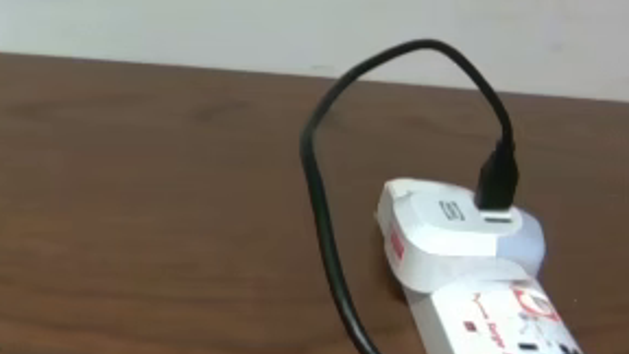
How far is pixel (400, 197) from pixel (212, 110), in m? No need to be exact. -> I'd say 0.21 meters.
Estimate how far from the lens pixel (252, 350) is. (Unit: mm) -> 329 millimeters or so.
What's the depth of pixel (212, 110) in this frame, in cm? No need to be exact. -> Close to 53 centimeters.
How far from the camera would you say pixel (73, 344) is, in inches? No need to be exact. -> It's 12 inches away.
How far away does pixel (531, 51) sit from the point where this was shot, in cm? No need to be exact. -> 64 centimeters.
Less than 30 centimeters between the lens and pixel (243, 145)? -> No
